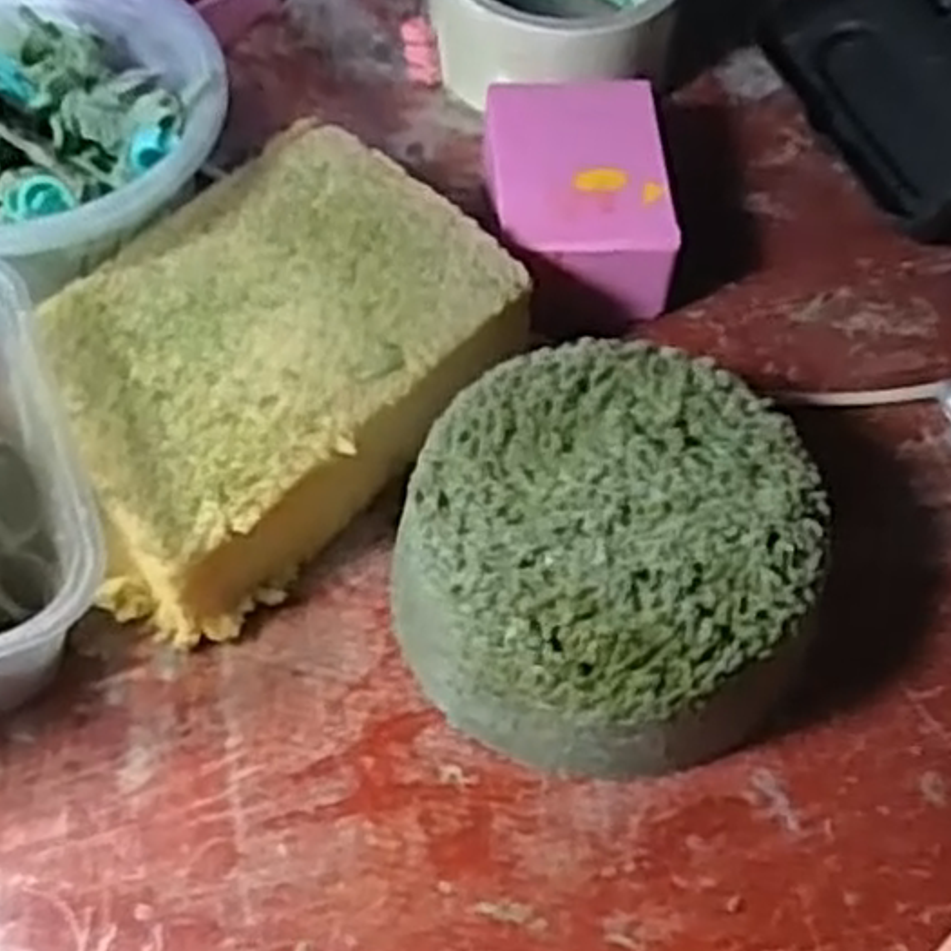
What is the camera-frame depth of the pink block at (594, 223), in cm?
39.2
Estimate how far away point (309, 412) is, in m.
0.325
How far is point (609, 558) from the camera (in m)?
0.304
